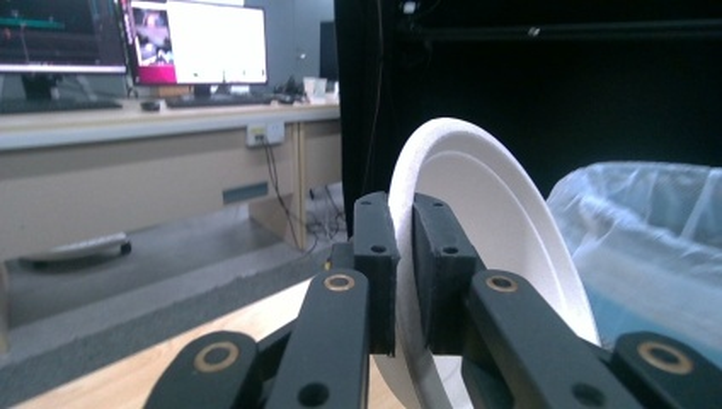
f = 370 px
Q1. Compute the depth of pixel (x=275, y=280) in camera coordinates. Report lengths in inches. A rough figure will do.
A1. ~66in

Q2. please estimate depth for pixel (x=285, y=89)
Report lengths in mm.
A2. ~1917mm

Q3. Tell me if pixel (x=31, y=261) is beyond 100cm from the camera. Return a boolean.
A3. True

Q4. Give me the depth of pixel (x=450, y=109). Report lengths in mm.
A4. ~1493mm

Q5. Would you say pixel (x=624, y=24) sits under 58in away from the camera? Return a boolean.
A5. True

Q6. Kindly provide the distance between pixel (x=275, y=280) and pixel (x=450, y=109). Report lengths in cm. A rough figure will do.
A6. ~106cm

